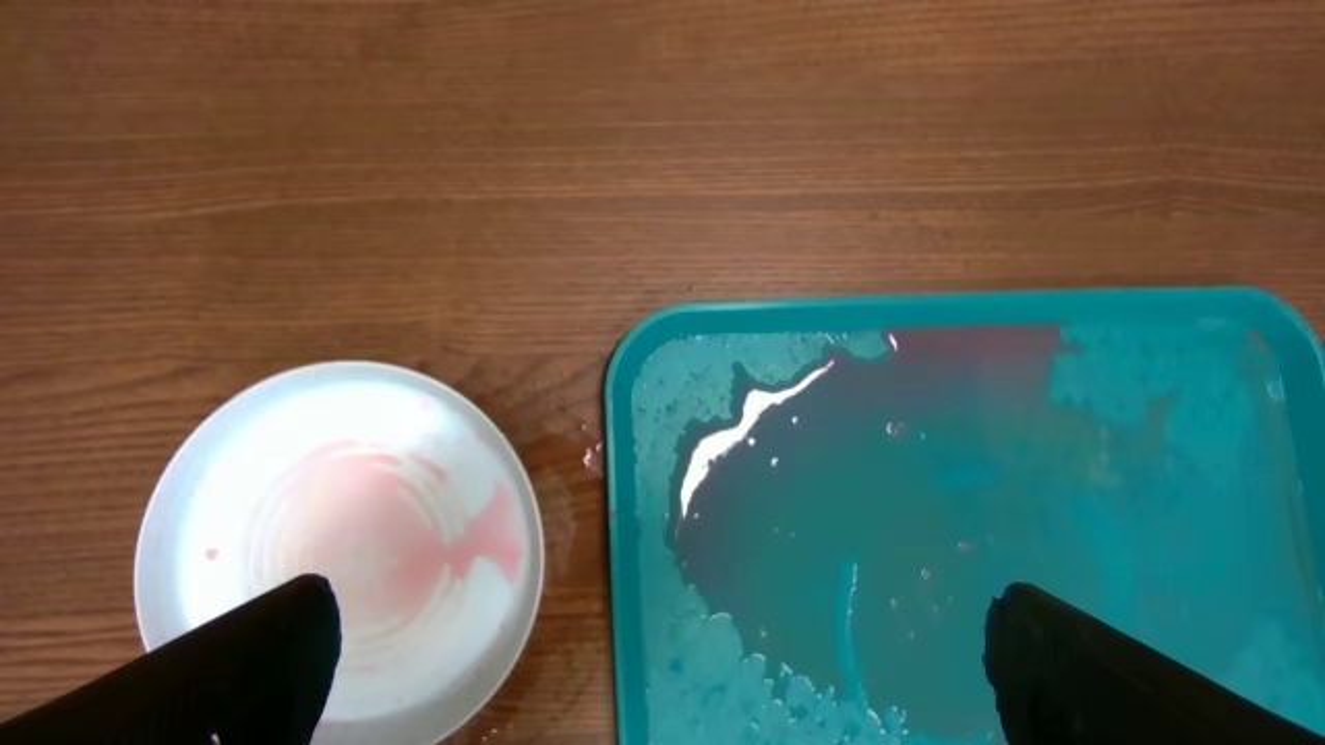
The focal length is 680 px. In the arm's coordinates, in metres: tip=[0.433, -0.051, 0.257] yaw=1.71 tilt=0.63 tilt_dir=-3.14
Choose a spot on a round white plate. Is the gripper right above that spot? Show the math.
Round white plate: pixel (346, 477)
Going straight down, the gripper lands at: (615, 521)
Gap right in the picture ≈ -0.133 m
Gap up in the picture ≈ 0.021 m
Picture right, in the arm's axes = (cos(yaw), sin(yaw)) = (cos(1.71), sin(1.71)) = (-0.139, 0.990)
Picture up, in the arm's axes = (-sin(yaw), cos(yaw)) = (-0.990, -0.139)
Move = gap right * picture right + gap up * picture up = -0.133 * (-0.139, 0.990) + 0.021 * (-0.990, -0.139) = (-0.002, -0.135) m
Target = tip + move = (0.433, -0.051) + (-0.002, -0.135) = (0.431, -0.186) m
Distance to move = sqrt((-0.002)^2 + (-0.135)^2) = 0.135 m
Lined up (within 0.02 m)? 0.135 >= 0.02, so no
